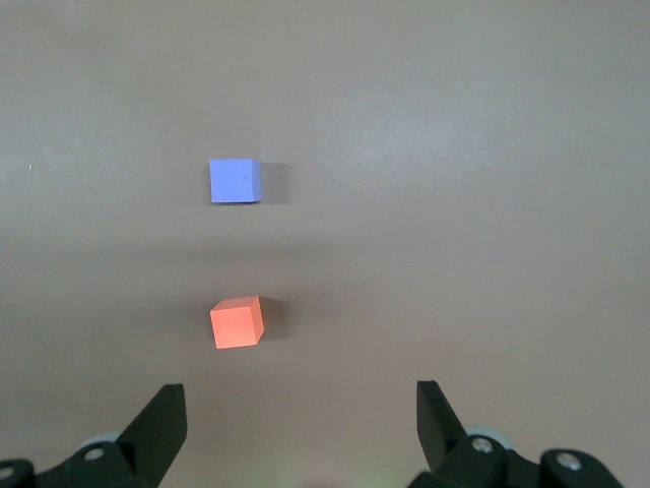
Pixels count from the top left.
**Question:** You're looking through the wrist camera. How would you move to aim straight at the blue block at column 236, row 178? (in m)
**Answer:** left by 0.113 m, up by 0.108 m

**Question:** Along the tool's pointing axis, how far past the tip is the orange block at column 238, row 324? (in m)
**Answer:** around 0.410 m

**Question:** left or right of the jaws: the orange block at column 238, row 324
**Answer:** left

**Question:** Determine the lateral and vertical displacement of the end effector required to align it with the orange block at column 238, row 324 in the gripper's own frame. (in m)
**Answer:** left by 0.118 m, down by 0.106 m

